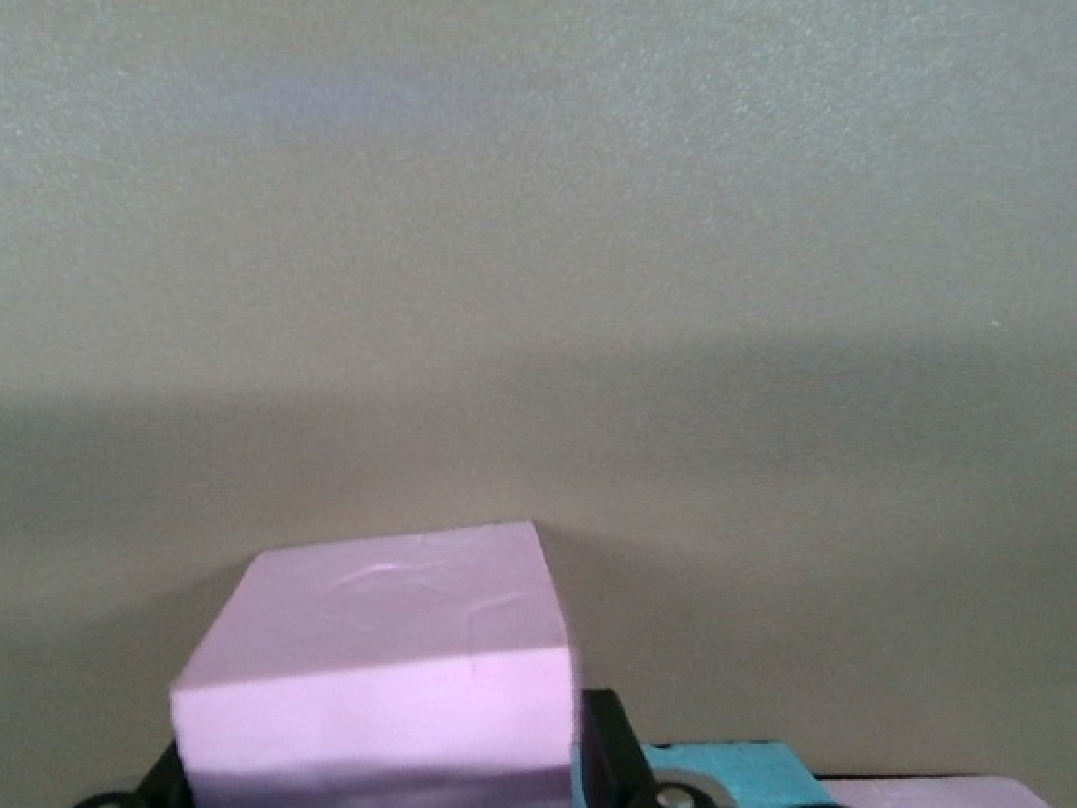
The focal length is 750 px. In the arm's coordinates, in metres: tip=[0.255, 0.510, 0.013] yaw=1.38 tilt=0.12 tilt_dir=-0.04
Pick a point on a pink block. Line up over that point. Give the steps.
Pink block: pixel (374, 704)
Going straight down, the gripper lands at: (413, 714)
Error right in the image ≈ -0.004 m
Error up in the image ≈ 0.028 m
Image right, in the arm's axes = (cos(yaw), sin(yaw)) = (cos(1.38), sin(1.38)) = (0.190, 0.982)
Image up, in the arm's axes = (-sin(yaw), cos(yaw)) = (-0.982, 0.190)
Move = error right × image right + error up × image up = -0.004 × (0.190, 0.982) + 0.028 × (-0.982, 0.190) = (-0.028, 0.001) m
Target = tip + move = (0.255, 0.510) + (-0.028, 0.001) = (0.227, 0.511) m
Distance to move = √((-0.028)² + 0.001²) = 0.028 m
Lined up already (within 0.02 m)? 0.028 ≥ 0.02, so no
